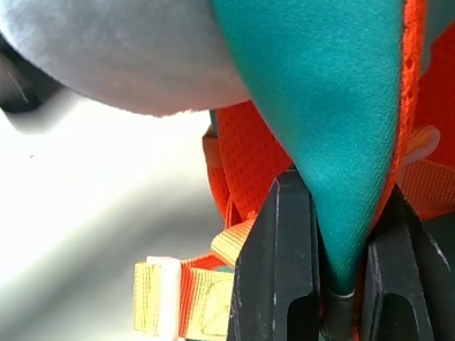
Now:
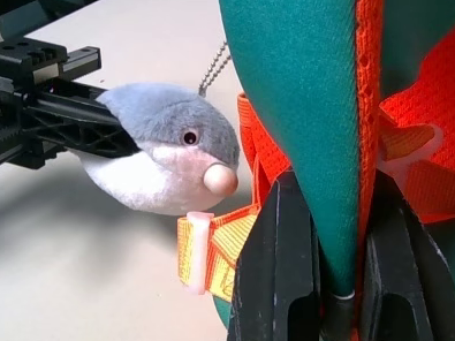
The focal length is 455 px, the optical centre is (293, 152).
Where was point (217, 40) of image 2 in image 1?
hidden
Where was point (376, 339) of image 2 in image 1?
on the gripper
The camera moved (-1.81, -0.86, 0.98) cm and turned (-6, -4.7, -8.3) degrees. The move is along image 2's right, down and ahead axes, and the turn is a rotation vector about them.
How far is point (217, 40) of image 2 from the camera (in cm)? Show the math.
Same point in image 1: hidden, so can't triangulate
Estimated depth ≈ 49.8 cm
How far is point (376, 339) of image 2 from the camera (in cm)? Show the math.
Same point in image 1: it moves with the camera, so can't triangulate
Estimated depth ≈ 8.6 cm
